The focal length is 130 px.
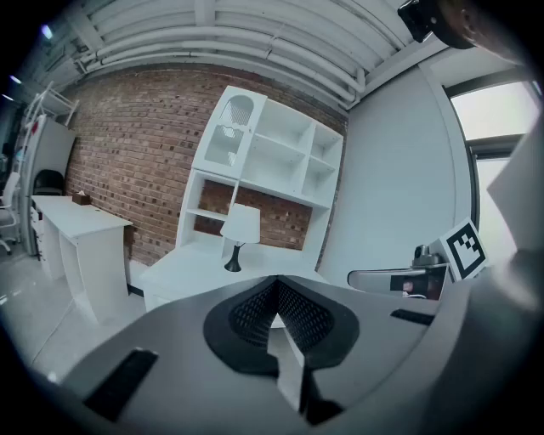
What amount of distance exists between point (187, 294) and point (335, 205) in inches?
57.19

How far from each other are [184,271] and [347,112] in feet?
7.63

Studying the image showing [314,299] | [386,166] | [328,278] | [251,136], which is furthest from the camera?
[328,278]

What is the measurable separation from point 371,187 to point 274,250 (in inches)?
40.60

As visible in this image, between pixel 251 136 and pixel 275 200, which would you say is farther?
pixel 275 200

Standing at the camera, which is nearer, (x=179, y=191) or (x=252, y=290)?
(x=252, y=290)

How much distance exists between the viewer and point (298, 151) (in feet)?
2.77

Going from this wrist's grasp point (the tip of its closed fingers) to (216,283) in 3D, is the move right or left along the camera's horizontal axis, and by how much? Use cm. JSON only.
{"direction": "left", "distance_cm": 27.2}

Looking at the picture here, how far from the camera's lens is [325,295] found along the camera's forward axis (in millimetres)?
72

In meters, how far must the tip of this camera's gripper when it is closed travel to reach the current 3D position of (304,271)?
0.91

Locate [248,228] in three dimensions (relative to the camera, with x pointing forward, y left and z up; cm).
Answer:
(61.6, 12.5, -6.1)

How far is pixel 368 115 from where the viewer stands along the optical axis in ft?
3.40

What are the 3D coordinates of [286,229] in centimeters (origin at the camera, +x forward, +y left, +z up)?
(119.4, -11.0, -13.3)

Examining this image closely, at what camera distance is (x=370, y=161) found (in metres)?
1.01

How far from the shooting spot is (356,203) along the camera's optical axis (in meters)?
1.10

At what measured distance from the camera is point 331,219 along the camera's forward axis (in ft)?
4.40

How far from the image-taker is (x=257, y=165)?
39.12 inches

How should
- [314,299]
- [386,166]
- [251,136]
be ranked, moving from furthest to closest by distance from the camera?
[386,166], [251,136], [314,299]

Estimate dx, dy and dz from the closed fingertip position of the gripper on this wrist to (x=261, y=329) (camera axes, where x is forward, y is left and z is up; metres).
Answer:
(-0.031, 0.018, -0.034)

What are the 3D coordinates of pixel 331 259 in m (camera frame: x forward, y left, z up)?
(1.229, -0.588, -0.456)

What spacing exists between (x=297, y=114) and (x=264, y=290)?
1130 mm

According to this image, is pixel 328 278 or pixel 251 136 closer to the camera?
pixel 251 136

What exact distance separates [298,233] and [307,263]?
0.31 m

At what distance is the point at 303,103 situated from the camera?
1.13 metres

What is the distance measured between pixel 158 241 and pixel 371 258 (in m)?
1.78

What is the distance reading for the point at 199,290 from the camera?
437mm

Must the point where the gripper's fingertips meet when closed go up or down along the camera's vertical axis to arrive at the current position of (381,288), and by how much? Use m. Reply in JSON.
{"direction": "down", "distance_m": 0.034}
